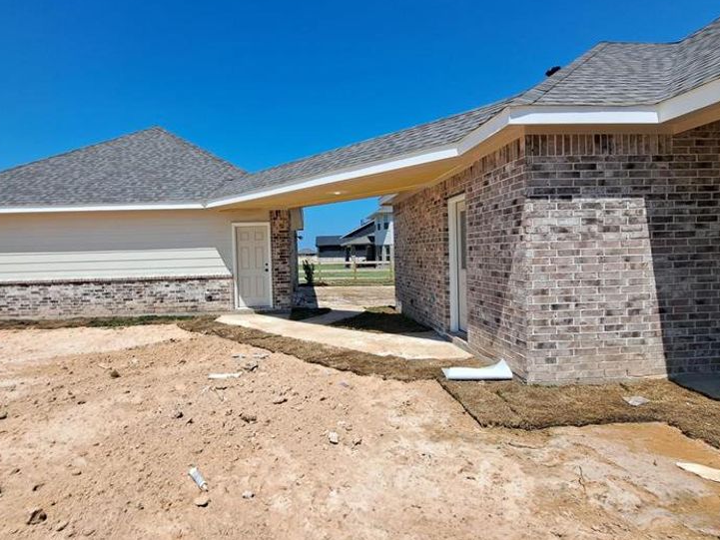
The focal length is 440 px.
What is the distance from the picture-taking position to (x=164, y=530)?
2.46 meters

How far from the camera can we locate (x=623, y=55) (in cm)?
671

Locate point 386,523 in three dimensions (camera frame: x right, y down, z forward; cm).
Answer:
(15, 147, 258)

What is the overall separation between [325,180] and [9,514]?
20.0 feet

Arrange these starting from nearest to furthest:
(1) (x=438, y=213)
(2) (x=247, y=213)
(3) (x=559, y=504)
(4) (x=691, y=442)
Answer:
1. (3) (x=559, y=504)
2. (4) (x=691, y=442)
3. (1) (x=438, y=213)
4. (2) (x=247, y=213)

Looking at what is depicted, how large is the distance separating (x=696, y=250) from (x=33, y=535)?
20.8 feet

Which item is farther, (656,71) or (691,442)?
(656,71)

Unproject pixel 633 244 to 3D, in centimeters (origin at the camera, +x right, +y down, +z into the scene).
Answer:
(291, -28, 502)

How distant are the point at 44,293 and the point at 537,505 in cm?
1167

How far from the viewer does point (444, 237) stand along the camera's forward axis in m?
7.73

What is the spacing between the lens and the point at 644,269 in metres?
5.04

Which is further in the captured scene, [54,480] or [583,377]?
[583,377]

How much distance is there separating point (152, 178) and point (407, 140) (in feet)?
26.4

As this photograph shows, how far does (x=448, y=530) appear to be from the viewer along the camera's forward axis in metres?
2.54

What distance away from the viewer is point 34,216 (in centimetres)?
1032

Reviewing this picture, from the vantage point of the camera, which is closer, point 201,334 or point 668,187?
point 668,187

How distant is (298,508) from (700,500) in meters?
2.42

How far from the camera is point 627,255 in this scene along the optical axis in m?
5.01

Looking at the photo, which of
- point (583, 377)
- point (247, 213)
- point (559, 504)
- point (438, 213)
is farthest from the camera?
point (247, 213)

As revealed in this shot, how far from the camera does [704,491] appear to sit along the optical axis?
293 centimetres

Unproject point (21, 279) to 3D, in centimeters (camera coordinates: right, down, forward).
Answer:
(-843, 25, 1037)

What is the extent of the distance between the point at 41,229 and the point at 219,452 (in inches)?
396

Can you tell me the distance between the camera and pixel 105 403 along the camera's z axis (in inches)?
176
